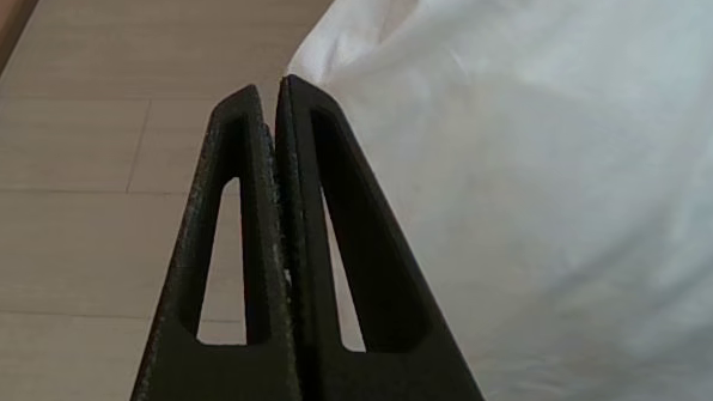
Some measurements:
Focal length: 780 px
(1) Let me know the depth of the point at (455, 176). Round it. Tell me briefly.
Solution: I'd estimate 47cm.
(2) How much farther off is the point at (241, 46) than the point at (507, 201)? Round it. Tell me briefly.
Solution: The gap is 75cm.
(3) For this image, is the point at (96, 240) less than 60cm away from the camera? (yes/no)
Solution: No.
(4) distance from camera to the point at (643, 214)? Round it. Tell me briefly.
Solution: 48cm or so.
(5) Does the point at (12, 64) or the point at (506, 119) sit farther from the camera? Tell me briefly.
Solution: Probably the point at (12, 64).
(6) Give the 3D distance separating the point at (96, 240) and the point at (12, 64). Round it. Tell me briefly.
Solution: Estimated: 44cm.
